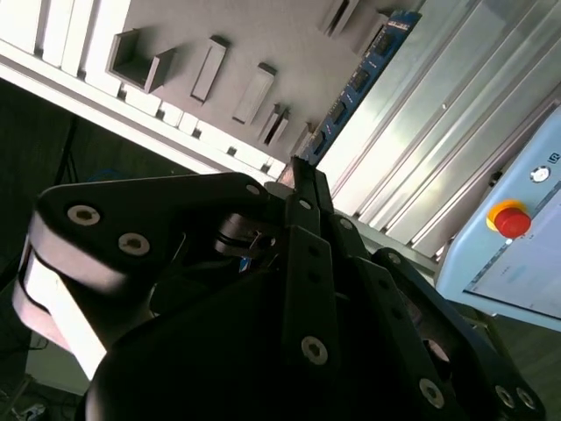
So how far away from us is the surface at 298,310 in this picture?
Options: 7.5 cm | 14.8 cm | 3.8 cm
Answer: 7.5 cm
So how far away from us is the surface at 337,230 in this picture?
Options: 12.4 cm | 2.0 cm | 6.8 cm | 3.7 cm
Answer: 12.4 cm
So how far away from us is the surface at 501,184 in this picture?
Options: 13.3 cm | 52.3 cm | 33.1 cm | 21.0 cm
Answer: 33.1 cm
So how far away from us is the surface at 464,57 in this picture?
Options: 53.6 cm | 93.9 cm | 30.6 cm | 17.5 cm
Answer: 30.6 cm
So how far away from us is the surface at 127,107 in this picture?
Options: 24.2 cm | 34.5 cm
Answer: 34.5 cm
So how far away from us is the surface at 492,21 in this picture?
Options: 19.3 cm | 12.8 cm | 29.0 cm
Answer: 29.0 cm
